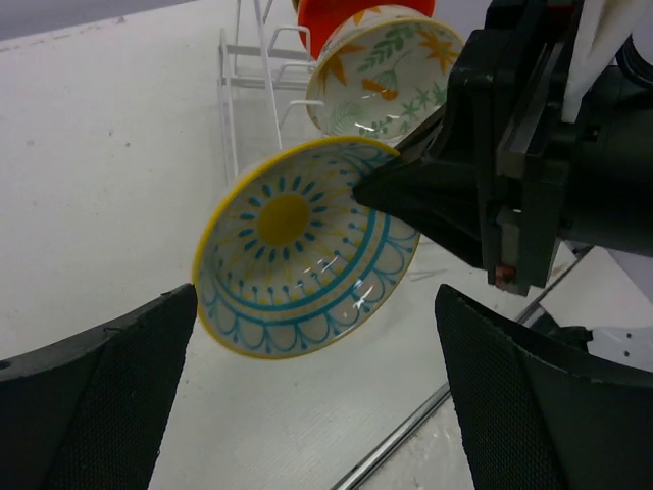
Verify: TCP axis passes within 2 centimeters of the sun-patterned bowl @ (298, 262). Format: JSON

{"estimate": false}

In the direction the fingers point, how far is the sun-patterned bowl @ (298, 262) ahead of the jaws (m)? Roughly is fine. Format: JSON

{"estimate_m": 0.07}

